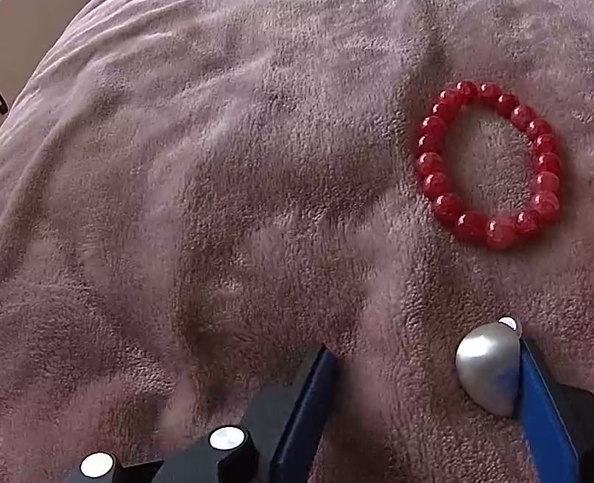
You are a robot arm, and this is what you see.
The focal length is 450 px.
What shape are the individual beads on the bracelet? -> The beads are round, like little spheres.
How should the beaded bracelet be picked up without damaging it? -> Grip it gently by a bead or two and lift slowly, without pulling hard on the string.
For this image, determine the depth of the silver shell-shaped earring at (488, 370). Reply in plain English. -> Maybe 9.8 cm.
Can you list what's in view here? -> There is a red beaded bracelet, a small shiny silvery piece with a rounded side, a soft pinkish-mauve blanket, and the black and blue gripper fingers.
